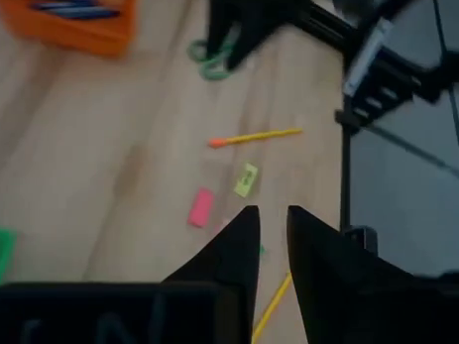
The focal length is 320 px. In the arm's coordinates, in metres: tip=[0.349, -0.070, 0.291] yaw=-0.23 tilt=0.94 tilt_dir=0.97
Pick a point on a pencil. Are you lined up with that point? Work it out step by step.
Pencil: pixel (283, 288)
Going straight down, the gripper lands at: (135, 304)
Offset right in the picture ≈ 0.184 m
Offset up in the picture ≈ 0.028 m
Picture right, in the arm's axes = (cos(yaw), sin(yaw)) = (cos(-0.23), sin(-0.23)) = (0.974, -0.228)
Picture up, in the arm's axes = (-sin(yaw), cos(yaw)) = (0.228, 0.974)
Move = offset right * picture right + offset up * picture up = 0.184 * (0.974, -0.228) + 0.028 * (0.228, 0.974) = (0.186, -0.015) m
Goal = tip + move = (0.349, -0.070) + (0.186, -0.015) = (0.535, -0.085) m
Distance to move = sqrt(0.186^2 + (-0.015)^2) = 0.187 m
Lined up (within 0.02 m)? 0.187 >= 0.02, so no
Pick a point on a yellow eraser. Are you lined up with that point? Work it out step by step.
Yellow eraser: pixel (250, 172)
Going straight down, the gripper lands at: (135, 304)
Offset right in the picture ≈ 0.129 m
Offset up in the picture ≈ 0.184 m
Picture right, in the arm's axes = (cos(yaw), sin(yaw)) = (cos(-0.23), sin(-0.23)) = (0.974, -0.228)
Picture up, in the arm's axes = (-sin(yaw), cos(yaw)) = (0.228, 0.974)
Move = offset right * picture right + offset up * picture up = 0.129 * (0.974, -0.228) + 0.184 * (0.228, 0.974) = (0.168, 0.150) m
Goal = tip + move = (0.349, -0.070) + (0.168, 0.150) = (0.517, 0.080) m
Distance to move = sqrt(0.168^2 + 0.150^2) = 0.225 m
Lined up (within 0.02 m)? 0.225 >= 0.02, so no
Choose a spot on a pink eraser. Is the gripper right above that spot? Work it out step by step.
Pink eraser: pixel (201, 208)
Going straight down, the gripper lands at: (135, 304)
Offset right in the picture ≈ 0.063 m
Offset up in the picture ≈ 0.118 m
Picture right, in the arm's axes = (cos(yaw), sin(yaw)) = (cos(-0.23), sin(-0.23)) = (0.974, -0.228)
Picture up, in the arm's axes = (-sin(yaw), cos(yaw)) = (0.228, 0.974)
Move = offset right * picture right + offset up * picture up = 0.063 * (0.974, -0.228) + 0.118 * (0.228, 0.974) = (0.088, 0.101) m
Goal = tip + move = (0.349, -0.070) + (0.088, 0.101) = (0.437, 0.031) m
Distance to move = sqrt(0.088^2 + 0.101^2) = 0.134 m
Lined up (within 0.02 m)? 0.134 >= 0.02, so no
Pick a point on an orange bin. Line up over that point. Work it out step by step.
Orange bin: pixel (102, 37)
Going straight down, the gripper lands at: (135, 304)
Offset right in the picture ≈ -0.100 m
Offset up in the picture ≈ 0.296 m
Picture right, in the arm's axes = (cos(yaw), sin(yaw)) = (cos(-0.23), sin(-0.23)) = (0.974, -0.228)
Picture up, in the arm's axes = (-sin(yaw), cos(yaw)) = (0.228, 0.974)
Move = offset right * picture right + offset up * picture up = -0.100 * (0.974, -0.228) + 0.296 * (0.228, 0.974) = (-0.030, 0.311) m
Goal = tip + move = (0.349, -0.070) + (-0.030, 0.311) = (0.319, 0.241) m
Distance to move = sqrt((-0.030)^2 + 0.311^2) = 0.312 m
Lined up to begin with (within 0.02 m)? 0.312 >= 0.02, so no
